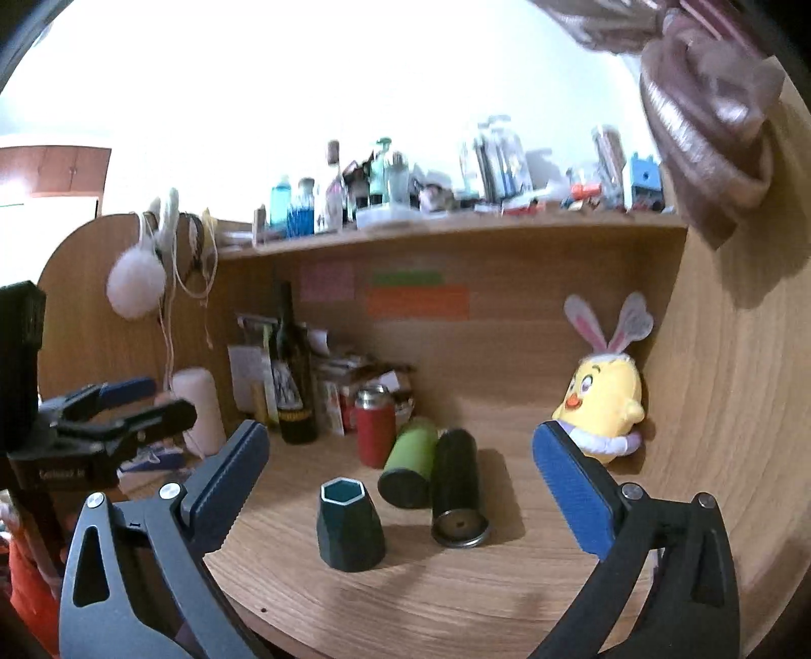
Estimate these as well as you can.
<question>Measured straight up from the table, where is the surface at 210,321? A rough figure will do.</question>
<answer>Its height is 236 millimeters.</answer>
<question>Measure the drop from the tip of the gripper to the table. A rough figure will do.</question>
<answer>The drop is 229 millimeters.</answer>
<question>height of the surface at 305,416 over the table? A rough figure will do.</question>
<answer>Its height is 57 millimeters.</answer>
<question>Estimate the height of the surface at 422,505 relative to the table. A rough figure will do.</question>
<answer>It's 0 millimeters up.</answer>
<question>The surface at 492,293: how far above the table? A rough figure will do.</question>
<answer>Its height is 266 millimeters.</answer>
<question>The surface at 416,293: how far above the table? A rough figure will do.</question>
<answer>It's 267 millimeters up.</answer>
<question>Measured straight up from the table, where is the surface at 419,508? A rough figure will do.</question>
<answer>It's 0 millimeters up.</answer>
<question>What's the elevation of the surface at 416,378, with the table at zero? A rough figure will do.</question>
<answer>Its height is 93 millimeters.</answer>
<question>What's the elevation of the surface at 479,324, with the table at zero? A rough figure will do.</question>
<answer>Its height is 207 millimeters.</answer>
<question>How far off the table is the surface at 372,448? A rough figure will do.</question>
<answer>It's 40 millimeters up.</answer>
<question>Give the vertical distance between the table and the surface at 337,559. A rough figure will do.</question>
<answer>Its height is 21 millimeters.</answer>
